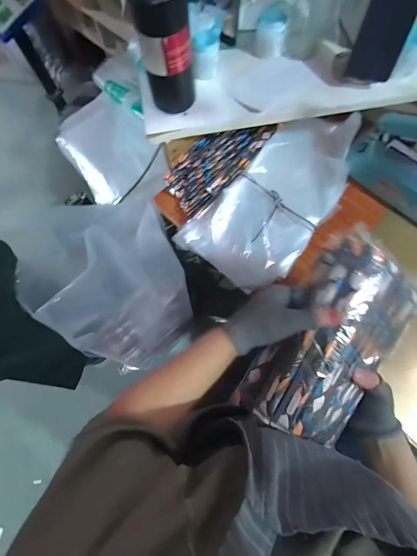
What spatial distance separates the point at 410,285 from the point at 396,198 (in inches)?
11.52

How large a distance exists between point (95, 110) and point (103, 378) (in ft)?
3.602

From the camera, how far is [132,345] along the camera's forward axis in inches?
30.26

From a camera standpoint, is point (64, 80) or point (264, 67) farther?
point (64, 80)

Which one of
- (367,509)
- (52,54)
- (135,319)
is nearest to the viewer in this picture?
(367,509)

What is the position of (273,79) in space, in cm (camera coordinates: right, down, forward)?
(12.6, -38.3, 51.9)

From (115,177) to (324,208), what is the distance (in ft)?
2.078

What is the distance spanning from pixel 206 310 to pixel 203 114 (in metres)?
0.657

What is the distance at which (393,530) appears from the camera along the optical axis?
0.185 meters

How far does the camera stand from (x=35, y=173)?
3.896ft

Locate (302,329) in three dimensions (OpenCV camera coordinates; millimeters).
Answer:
(109, 59, 313)

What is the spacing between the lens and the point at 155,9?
0.362m

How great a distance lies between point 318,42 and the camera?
0.532 m

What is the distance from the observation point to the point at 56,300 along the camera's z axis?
42.3cm

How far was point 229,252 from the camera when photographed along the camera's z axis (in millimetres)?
533

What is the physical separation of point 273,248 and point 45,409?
1.145 meters

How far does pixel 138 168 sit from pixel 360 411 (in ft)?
2.667

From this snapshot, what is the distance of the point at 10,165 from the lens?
113.2 centimetres

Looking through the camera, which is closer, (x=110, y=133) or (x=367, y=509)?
(x=367, y=509)

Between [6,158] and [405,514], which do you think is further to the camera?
[6,158]

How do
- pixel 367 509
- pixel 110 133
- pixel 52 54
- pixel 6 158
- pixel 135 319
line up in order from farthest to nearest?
pixel 52 54 > pixel 6 158 > pixel 110 133 > pixel 135 319 > pixel 367 509

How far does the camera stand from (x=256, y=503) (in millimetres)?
188

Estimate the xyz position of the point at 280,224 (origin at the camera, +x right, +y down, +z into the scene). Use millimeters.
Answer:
(141, -105, 526)
